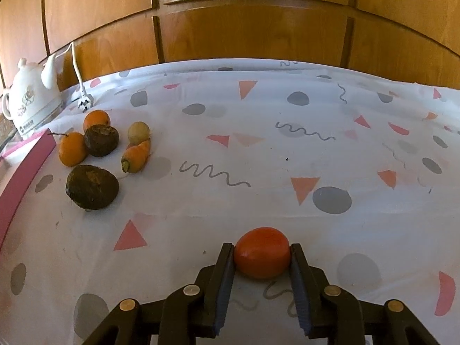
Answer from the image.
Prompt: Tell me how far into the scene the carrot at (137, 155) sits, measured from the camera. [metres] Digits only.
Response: 0.168

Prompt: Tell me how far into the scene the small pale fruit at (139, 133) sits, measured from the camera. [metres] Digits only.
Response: 0.195

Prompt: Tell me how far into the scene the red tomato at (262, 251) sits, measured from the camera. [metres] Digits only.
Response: 0.106

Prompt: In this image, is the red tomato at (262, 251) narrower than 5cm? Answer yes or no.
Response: Yes

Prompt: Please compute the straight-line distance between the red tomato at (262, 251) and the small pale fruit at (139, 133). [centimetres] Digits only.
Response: 18.1

